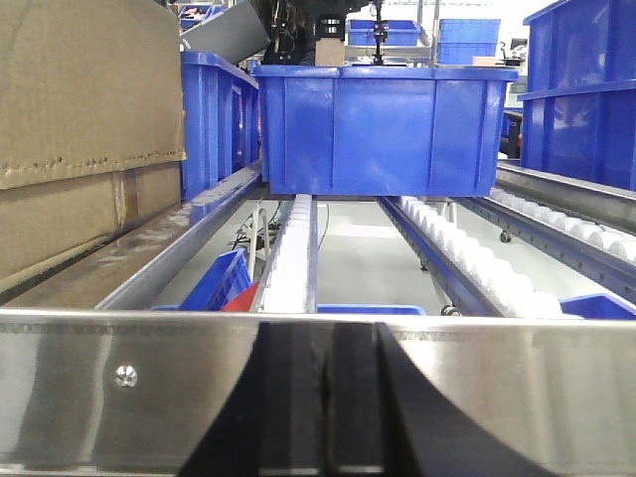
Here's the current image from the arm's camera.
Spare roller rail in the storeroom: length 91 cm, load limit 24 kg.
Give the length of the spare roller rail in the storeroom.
The spare roller rail is 91 cm long.
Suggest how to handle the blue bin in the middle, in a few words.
Grip its rim and keep it level.
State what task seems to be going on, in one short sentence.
The gripper seems to be getting ready to handle bins on a roller rack.
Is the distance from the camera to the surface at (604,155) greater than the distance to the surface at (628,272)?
yep
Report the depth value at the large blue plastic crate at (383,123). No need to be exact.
26 in
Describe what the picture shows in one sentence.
A low view over a metal edge shows blue plastic bins and a brown cardboard-like surface on a rack with white roller tracks, with a blurry dark gripper at the bottom.
